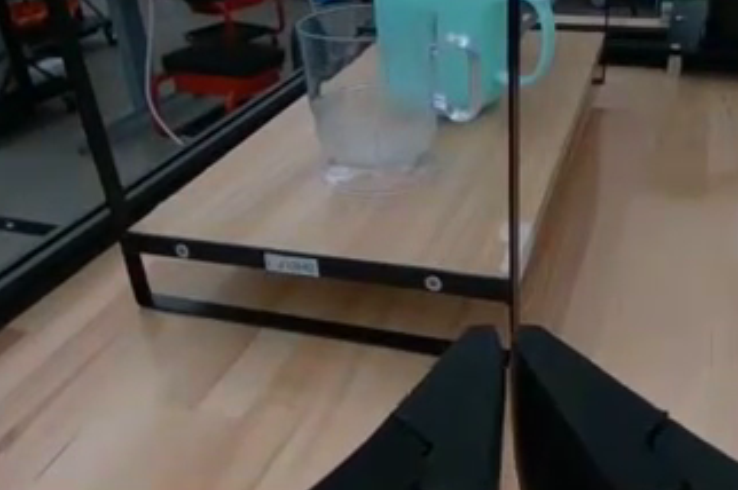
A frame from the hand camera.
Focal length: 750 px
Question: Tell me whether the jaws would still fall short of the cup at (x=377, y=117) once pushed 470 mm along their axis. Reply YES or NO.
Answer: NO.

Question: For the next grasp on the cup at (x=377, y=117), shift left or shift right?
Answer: Left.

